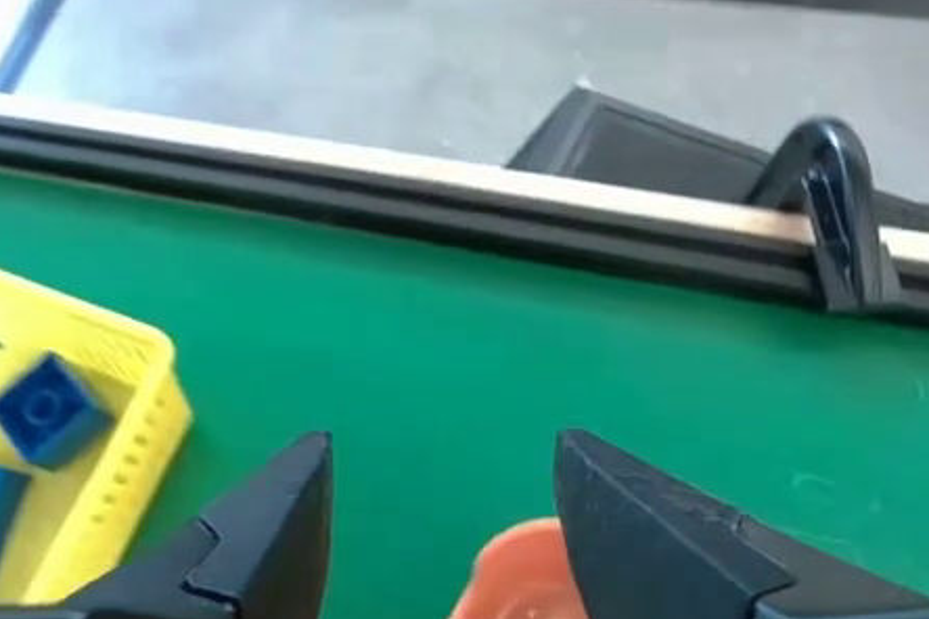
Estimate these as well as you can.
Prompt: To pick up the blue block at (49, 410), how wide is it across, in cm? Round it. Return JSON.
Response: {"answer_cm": 3}

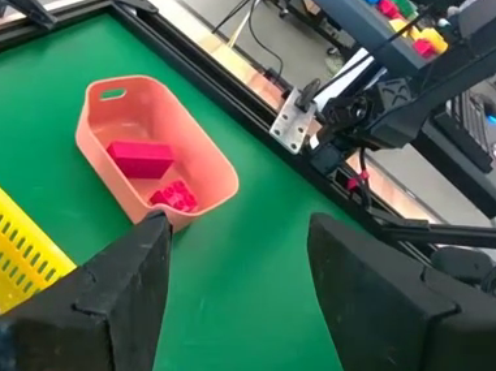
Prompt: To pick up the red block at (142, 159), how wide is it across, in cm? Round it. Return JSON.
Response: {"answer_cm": 3}

